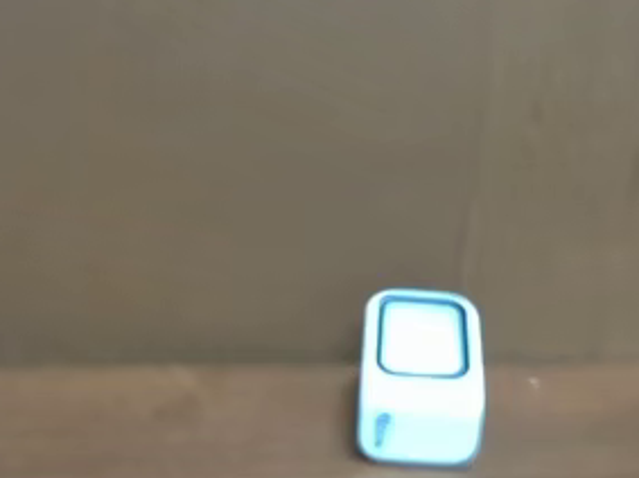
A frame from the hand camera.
Input: gripper aperture needed for the white barcode scanner?
Output: Best guess: 8.9 centimetres.
Input: Depth reading at the white barcode scanner?
Output: Maybe 54.1 centimetres.
